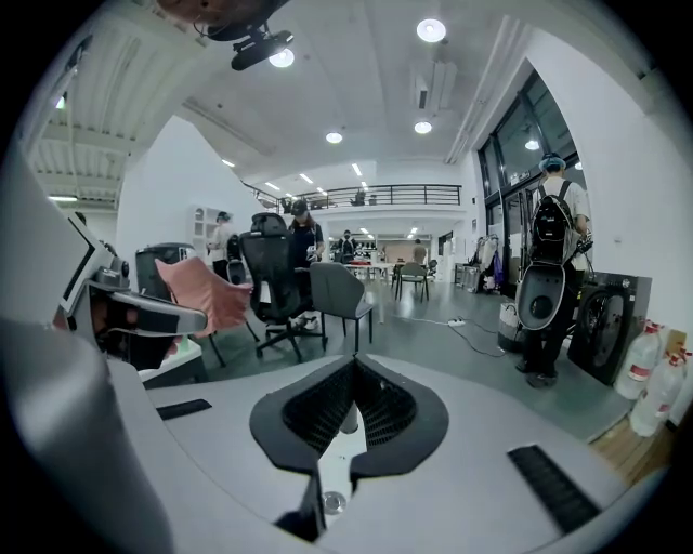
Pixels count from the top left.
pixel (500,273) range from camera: 3134 mm
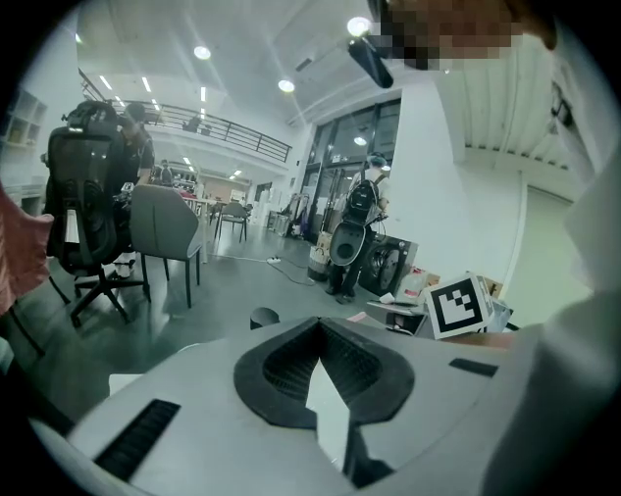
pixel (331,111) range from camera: 3845 mm
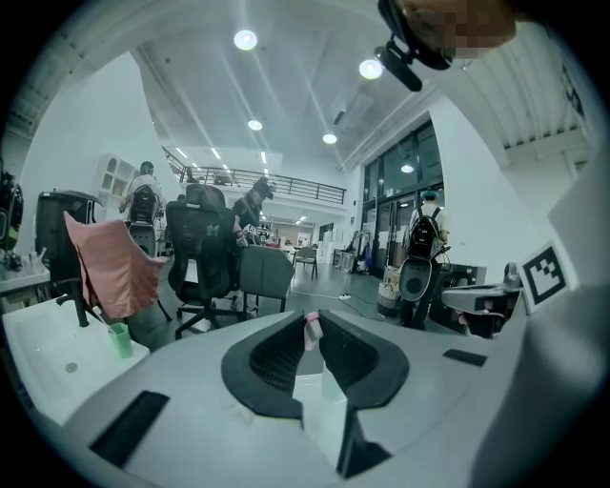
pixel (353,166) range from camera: 5981 mm
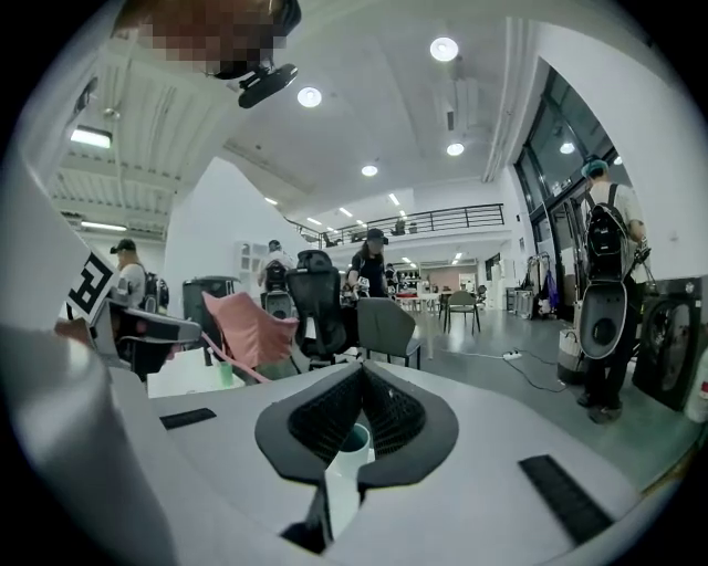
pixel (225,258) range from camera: 2608 mm
